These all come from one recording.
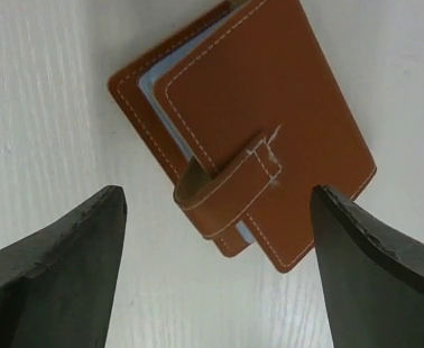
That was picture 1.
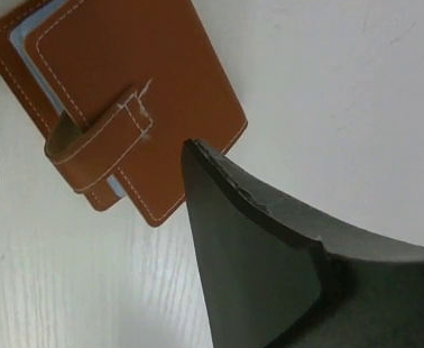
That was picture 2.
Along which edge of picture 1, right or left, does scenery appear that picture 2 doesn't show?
left
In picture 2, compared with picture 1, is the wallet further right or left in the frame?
left
